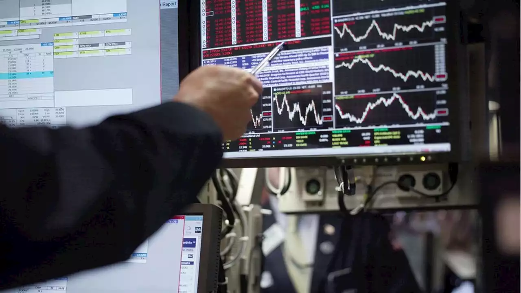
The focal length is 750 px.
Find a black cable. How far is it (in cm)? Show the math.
Pixel: (224, 205)
Endpoints: (215, 172), (230, 231)
Apparent size = sqrt((230 - 215)^2 + (231 - 172)^2) = 61 px
Physical size ≈ 9.8 cm
Depth = focal length * physical size / apparent size = 750 * 9.8 / 61 = 120.5 cm
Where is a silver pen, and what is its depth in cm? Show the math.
Pixel: (268, 59)
Endpoints: (253, 74), (284, 42)
Apparent size = sqrt((284 - 253)^2 + (74 - 42)^2) = 45 px
Physical size ≈ 6.4 cm
Depth = focal length * physical size / apparent size = 750 * 6.4 / 45 = 106.7 cm
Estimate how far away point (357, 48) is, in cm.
105.0
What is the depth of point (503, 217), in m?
1.03
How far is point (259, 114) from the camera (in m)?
1.10
